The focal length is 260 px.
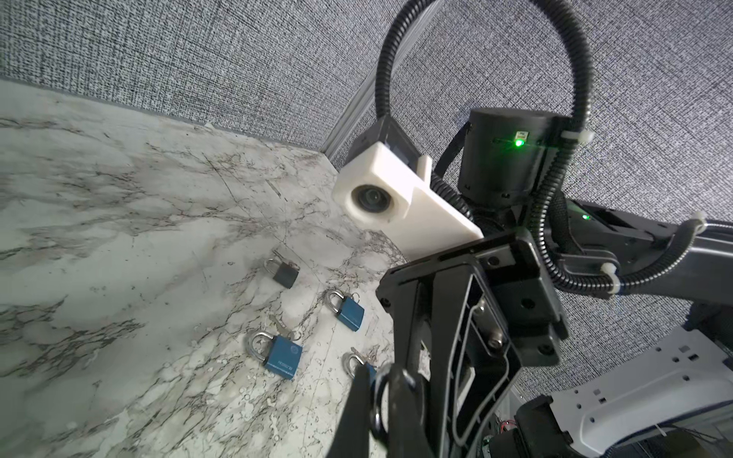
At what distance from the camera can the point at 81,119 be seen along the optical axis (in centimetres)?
32.2

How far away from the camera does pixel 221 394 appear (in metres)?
0.244

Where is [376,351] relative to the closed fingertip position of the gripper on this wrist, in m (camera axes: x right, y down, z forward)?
(-0.001, 0.126, 0.320)

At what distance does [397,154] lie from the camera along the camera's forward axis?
12.9cm

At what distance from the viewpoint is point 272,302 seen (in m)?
0.342

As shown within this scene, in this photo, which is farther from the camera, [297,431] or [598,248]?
[297,431]

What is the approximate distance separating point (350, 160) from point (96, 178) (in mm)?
343

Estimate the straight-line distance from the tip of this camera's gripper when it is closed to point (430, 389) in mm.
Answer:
28

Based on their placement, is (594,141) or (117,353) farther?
(594,141)

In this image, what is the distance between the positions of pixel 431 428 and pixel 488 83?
2.384 feet

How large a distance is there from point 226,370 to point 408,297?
0.737 ft

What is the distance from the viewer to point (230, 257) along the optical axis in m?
0.342

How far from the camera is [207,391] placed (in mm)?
237

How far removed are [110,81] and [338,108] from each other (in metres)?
0.491

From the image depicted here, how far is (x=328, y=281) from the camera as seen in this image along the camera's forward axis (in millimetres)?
443

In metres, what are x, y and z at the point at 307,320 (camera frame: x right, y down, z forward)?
(-0.099, 0.114, 0.364)

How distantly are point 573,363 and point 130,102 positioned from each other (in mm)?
1028

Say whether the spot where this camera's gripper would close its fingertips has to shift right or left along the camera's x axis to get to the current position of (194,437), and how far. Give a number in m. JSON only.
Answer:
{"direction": "left", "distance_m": 0.152}

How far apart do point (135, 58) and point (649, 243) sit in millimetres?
655

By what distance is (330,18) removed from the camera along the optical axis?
541 mm

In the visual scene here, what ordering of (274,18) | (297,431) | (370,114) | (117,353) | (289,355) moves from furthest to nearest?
1. (370,114)
2. (274,18)
3. (289,355)
4. (297,431)
5. (117,353)

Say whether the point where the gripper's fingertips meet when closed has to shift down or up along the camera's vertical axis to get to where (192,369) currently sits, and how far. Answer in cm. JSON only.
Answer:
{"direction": "down", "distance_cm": 6.7}

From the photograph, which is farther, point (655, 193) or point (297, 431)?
point (655, 193)

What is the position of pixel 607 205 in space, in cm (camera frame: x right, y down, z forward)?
(50.5, -6.2, 56.3)

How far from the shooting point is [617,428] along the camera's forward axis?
31.9 centimetres

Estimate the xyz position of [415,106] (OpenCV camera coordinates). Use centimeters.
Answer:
(10.7, -33.6, 71.8)

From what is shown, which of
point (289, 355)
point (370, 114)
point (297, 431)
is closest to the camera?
point (297, 431)
